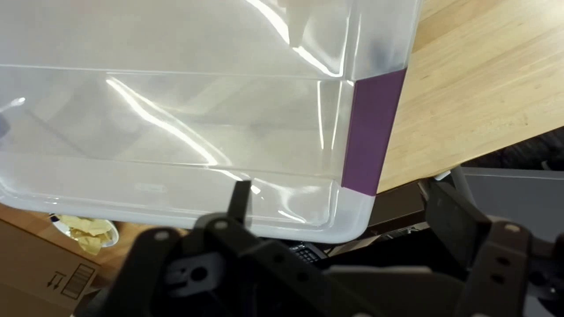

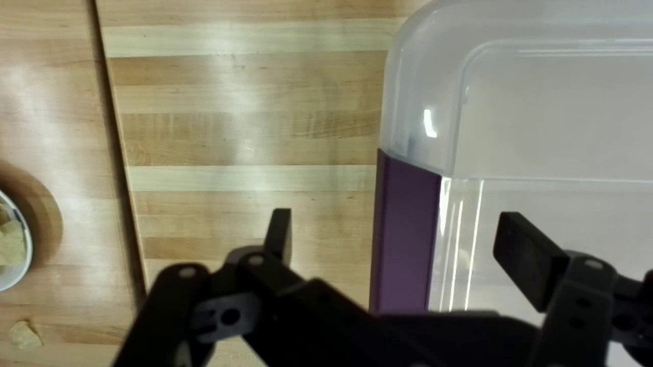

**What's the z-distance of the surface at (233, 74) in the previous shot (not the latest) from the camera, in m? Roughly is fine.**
0.22 meters

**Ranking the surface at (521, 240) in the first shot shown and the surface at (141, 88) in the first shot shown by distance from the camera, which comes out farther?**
the surface at (141, 88) in the first shot shown

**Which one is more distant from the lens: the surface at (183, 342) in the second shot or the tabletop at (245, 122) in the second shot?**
the tabletop at (245, 122) in the second shot

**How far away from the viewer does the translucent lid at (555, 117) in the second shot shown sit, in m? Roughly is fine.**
0.19 meters

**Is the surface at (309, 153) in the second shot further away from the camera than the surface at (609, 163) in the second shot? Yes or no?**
yes

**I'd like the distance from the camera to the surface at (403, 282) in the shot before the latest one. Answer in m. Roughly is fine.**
0.09 meters

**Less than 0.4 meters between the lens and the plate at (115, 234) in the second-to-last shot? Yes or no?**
no

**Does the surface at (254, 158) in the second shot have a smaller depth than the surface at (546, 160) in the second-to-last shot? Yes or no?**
yes

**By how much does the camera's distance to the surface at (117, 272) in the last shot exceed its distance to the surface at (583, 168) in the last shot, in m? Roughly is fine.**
0.22 meters

